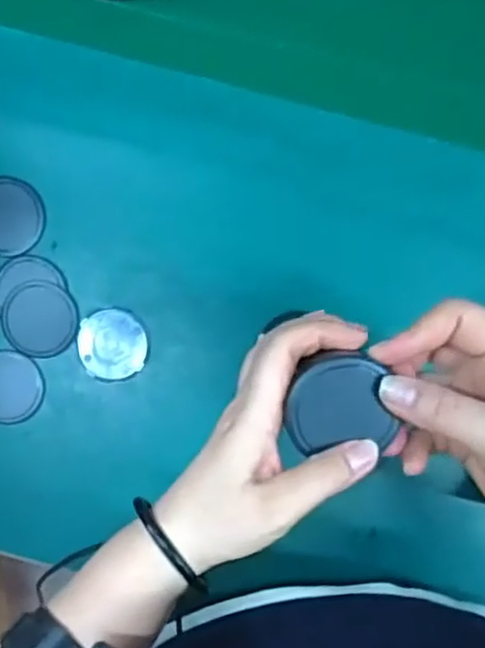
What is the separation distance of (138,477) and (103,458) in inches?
1.10

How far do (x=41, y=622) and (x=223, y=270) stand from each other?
28.4 cm

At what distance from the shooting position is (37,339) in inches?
19.66

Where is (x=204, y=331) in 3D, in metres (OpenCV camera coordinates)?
(-0.028, 0.007, 0.517)

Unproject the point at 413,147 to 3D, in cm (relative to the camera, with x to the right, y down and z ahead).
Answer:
(11.0, -11.2, 54.6)

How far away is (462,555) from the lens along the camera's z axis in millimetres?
506

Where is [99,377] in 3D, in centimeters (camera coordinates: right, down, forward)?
(-10.0, 3.7, 50.3)

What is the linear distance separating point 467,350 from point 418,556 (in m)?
0.208

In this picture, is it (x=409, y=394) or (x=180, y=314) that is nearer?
(x=409, y=394)

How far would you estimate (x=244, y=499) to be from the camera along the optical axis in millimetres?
339

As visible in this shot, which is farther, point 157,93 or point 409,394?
point 157,93

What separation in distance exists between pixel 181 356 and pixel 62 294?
0.092 m

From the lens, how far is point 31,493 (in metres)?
0.491

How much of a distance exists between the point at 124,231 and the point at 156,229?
22mm

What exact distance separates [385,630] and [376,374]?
163mm

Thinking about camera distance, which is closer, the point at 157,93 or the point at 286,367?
the point at 286,367

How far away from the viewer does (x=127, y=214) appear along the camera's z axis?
51.1cm

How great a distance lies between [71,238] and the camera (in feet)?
1.670

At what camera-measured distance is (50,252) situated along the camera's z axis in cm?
50.6

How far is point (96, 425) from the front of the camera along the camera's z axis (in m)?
0.499

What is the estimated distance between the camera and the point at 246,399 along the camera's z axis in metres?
0.355
